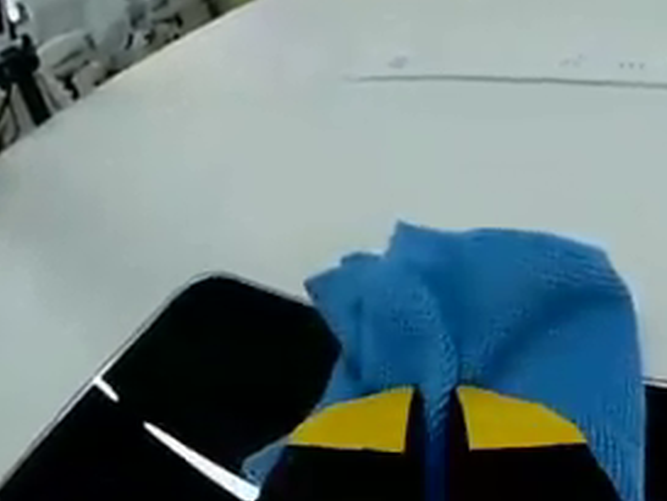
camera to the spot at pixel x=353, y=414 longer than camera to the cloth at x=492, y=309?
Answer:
No.
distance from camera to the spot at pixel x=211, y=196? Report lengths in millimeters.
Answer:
The depth of the spot at pixel x=211, y=196 is 285mm.
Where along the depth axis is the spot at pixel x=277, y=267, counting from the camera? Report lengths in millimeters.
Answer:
The spot at pixel x=277, y=267 sits 217mm from the camera.
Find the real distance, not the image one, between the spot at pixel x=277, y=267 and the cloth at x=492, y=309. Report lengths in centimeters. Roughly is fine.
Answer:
A straight line from the spot at pixel x=277, y=267 to the cloth at x=492, y=309 would be 11cm long.
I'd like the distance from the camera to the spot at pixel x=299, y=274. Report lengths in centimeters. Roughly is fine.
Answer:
The depth of the spot at pixel x=299, y=274 is 21cm.
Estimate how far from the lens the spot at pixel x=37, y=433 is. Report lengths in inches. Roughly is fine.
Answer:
The spot at pixel x=37, y=433 has a depth from the camera of 7in.
